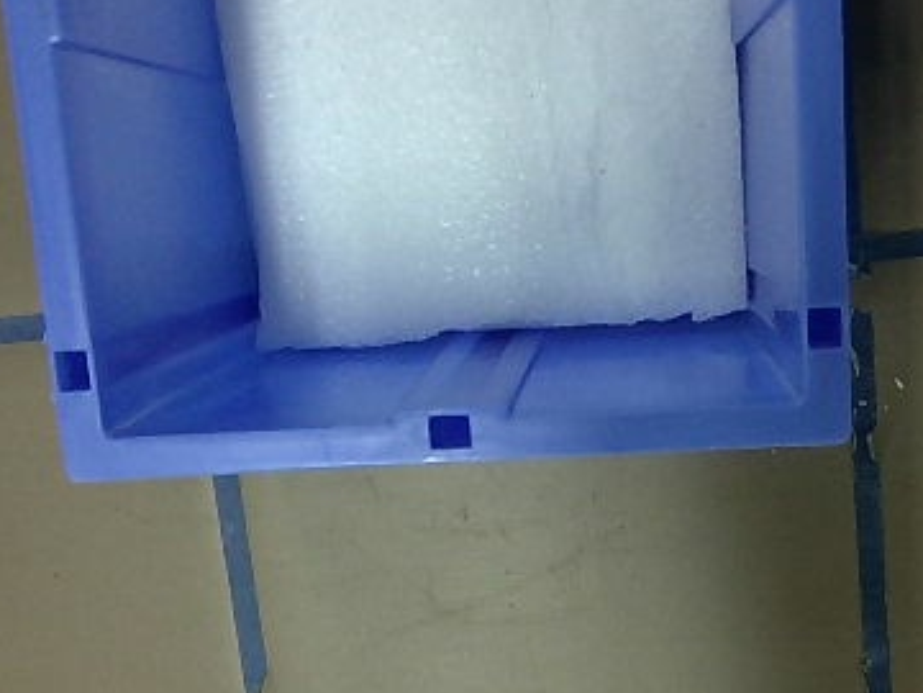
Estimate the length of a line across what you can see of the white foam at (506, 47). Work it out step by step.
Real size ≈ 16.3 cm
Endpoints: (227, 59), (729, 38)
Size in the image = √((729 − 227)² + (59 − 38)²) = 502 px
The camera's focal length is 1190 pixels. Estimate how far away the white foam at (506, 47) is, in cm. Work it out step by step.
Depth = focal length × real size ÷ size in the image = 1190 × 16.3 ÷ 502 = 38.6 cm
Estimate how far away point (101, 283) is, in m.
0.31
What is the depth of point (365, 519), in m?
0.45
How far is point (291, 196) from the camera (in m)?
0.40
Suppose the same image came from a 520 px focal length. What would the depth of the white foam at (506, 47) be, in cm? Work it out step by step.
Depth = focal length × real size ÷ size in the image = 520 × 16.3 ÷ 502 = 16.9 cm
